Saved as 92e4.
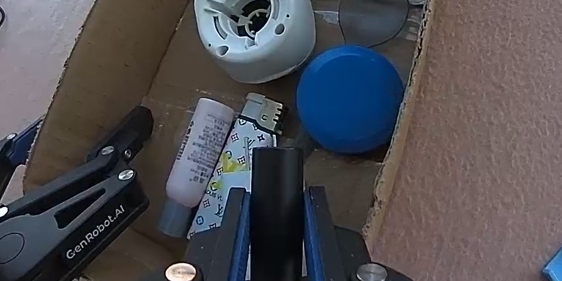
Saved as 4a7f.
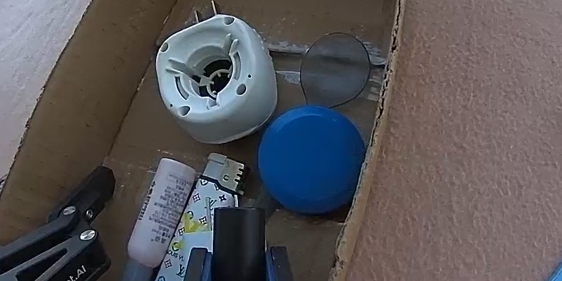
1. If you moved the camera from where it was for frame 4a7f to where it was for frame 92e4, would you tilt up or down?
down
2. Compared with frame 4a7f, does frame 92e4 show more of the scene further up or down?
down
